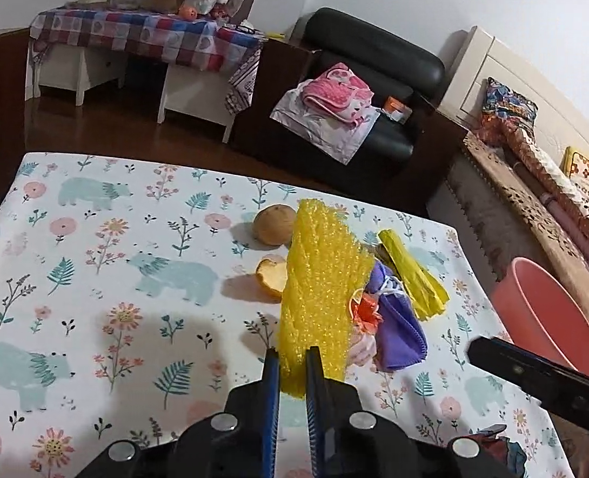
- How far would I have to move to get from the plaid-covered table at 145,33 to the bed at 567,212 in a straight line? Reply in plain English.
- Best guess: 1.817 metres.
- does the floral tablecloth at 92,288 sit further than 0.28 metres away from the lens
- no
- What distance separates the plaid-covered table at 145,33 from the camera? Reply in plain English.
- Close to 1.156 metres.
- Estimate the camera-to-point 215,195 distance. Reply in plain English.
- The depth is 0.301 metres.
